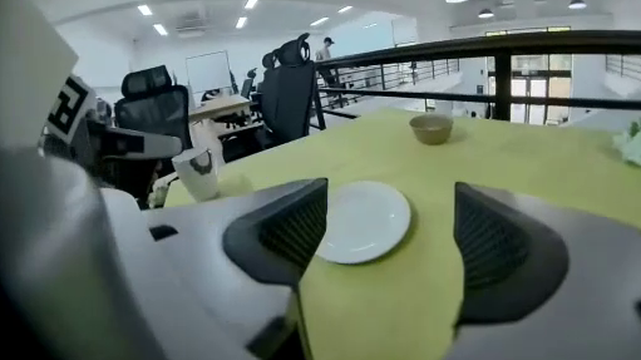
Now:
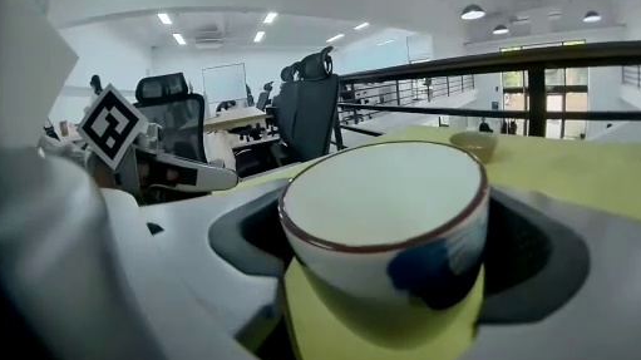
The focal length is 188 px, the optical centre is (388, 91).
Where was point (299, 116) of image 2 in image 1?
[280, 102]
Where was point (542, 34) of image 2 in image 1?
[527, 19]
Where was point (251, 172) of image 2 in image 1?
[237, 157]
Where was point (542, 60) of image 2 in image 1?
[507, 47]
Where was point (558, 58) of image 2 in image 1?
[523, 45]
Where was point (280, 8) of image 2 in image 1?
out of view
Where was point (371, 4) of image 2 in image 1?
out of view
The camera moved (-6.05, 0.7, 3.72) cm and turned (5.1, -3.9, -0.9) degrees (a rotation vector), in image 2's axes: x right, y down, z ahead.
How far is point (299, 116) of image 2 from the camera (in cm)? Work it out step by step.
Same point in image 1: (280, 102)
Lens distortion: too large to triangulate
Depth ≈ 108.7 cm
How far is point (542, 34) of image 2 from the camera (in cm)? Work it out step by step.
Same point in image 1: (527, 19)
Lens distortion: too large to triangulate
Depth ≈ 460.0 cm
